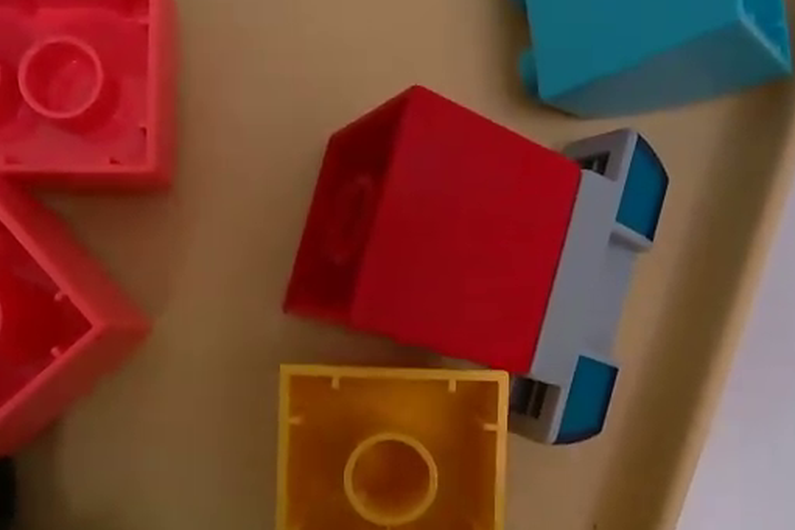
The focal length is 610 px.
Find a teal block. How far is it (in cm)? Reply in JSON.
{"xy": [655, 44], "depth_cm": 8.6}
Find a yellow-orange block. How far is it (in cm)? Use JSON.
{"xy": [391, 417], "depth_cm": 9.0}
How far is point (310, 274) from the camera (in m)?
0.097
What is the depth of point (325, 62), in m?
0.107
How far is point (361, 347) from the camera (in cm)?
10.8
